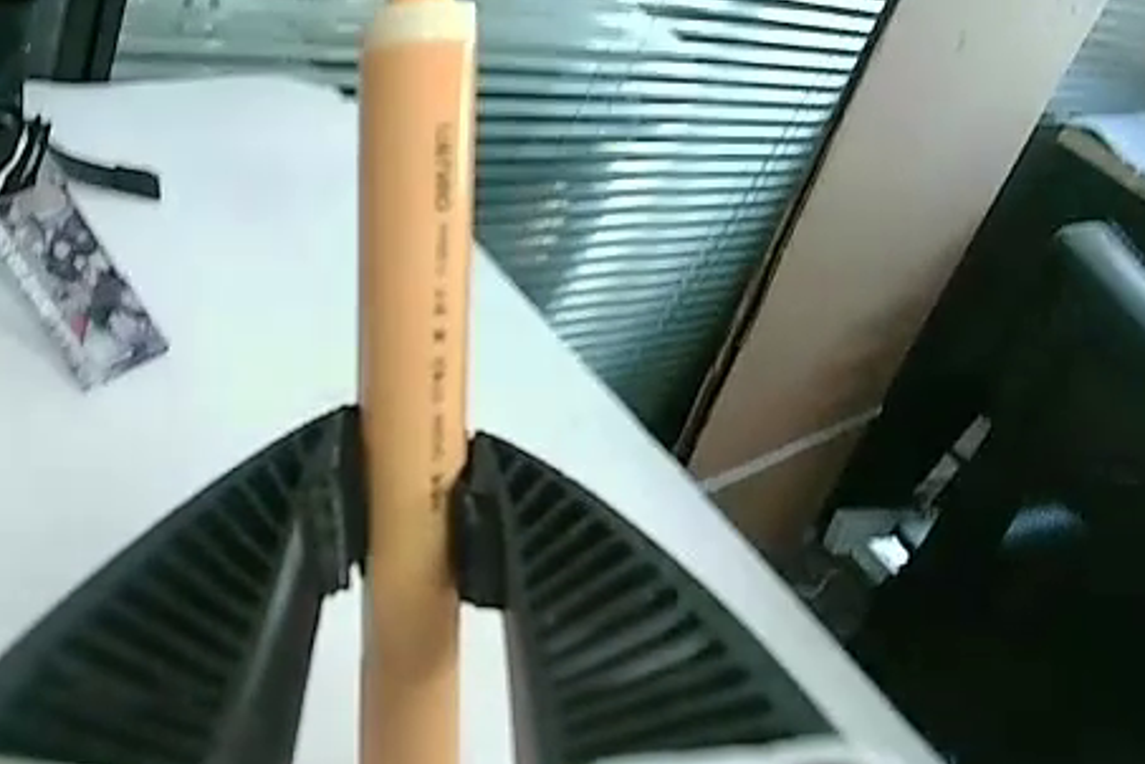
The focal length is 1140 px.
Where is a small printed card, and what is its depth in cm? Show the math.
Position in the image: (34, 226)
Edge pixels: (15, 191), (126, 367)
Apparent span = sqrt((126 - 15)^2 + (367 - 191)^2) = 208 px
True span: about 9.3 cm
Distance from the camera = focal length * true span / apparent span = 1140 * 9.3 / 208 = 51.0 cm
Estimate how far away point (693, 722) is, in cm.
8.5
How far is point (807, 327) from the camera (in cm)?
123.9
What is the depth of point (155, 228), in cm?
59.5
